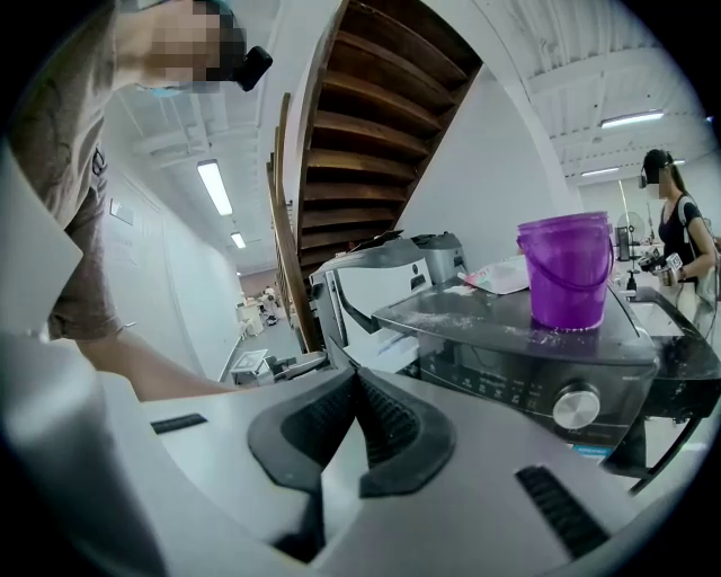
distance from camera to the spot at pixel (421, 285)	84.1 cm
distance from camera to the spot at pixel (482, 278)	43.2 cm
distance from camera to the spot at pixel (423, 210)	160.1 cm
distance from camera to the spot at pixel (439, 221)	147.3 cm
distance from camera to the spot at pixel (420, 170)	145.1 cm
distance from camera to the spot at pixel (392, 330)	40.2 cm
